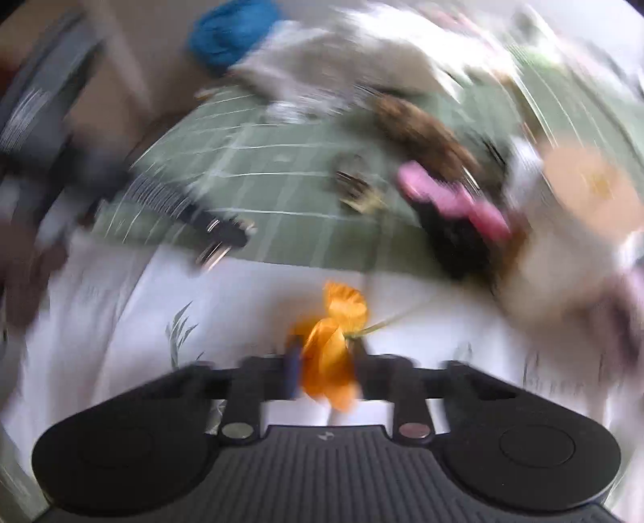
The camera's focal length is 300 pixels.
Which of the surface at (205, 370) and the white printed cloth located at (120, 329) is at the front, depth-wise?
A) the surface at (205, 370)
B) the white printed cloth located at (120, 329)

A)

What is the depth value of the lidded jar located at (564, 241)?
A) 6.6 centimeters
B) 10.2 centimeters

B)

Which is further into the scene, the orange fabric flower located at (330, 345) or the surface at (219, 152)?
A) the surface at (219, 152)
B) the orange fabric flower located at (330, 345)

A)

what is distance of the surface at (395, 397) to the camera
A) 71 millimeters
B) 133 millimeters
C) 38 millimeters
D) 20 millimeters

A)

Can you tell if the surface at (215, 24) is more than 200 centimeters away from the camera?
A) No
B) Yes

A)

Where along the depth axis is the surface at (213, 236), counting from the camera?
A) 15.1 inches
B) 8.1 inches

B)

